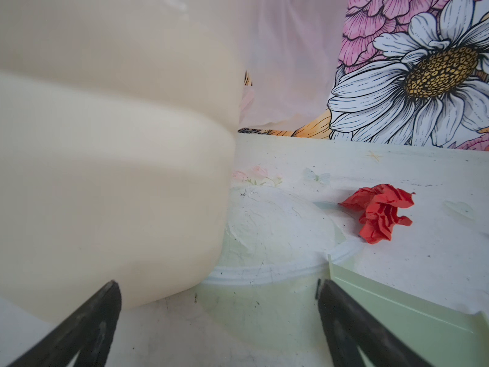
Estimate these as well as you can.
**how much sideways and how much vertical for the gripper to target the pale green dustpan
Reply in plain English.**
Slide 20.2 cm to the right and 10.9 cm down.

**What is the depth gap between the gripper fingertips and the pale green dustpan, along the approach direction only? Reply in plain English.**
About 3.7 cm.

